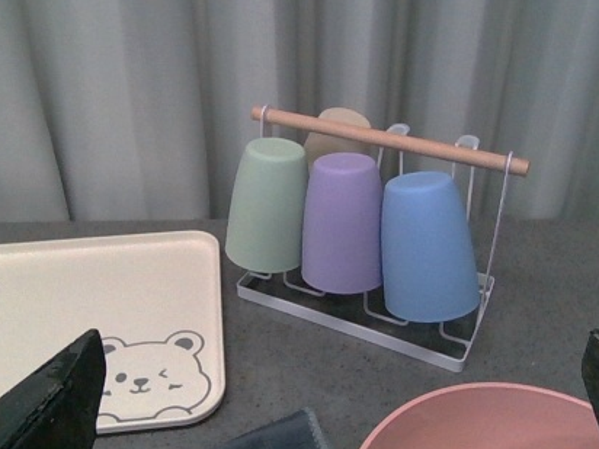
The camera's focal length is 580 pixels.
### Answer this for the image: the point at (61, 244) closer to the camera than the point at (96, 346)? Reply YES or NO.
NO.

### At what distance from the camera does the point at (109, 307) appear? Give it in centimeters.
55.9

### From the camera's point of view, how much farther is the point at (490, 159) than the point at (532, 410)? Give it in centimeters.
10.3

